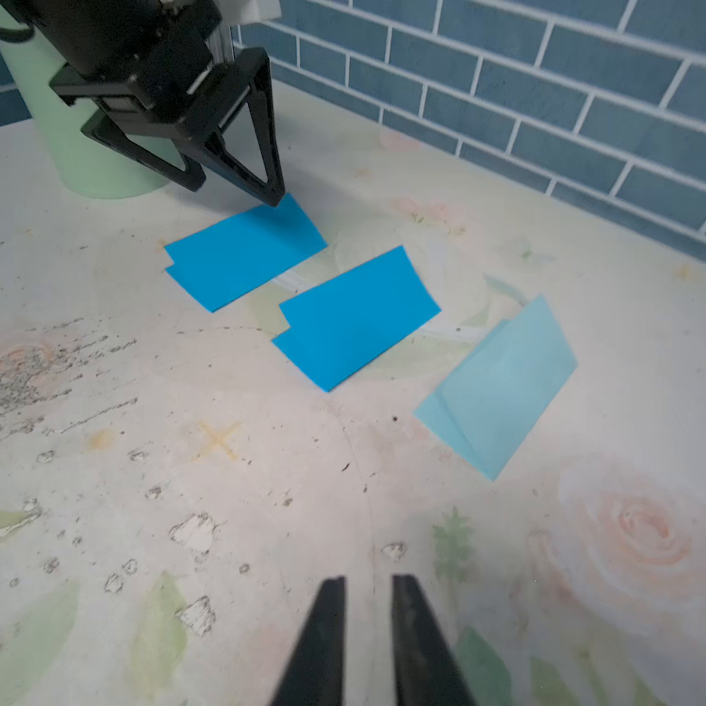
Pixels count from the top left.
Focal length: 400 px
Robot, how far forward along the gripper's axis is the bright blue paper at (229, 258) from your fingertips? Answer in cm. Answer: 25.7 centimetres
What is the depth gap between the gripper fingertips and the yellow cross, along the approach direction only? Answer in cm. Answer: 12.6 centimetres
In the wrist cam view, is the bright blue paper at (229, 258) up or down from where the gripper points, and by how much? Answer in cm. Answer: 1.8 centimetres up
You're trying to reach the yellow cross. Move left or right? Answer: left
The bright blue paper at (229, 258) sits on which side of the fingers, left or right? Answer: left
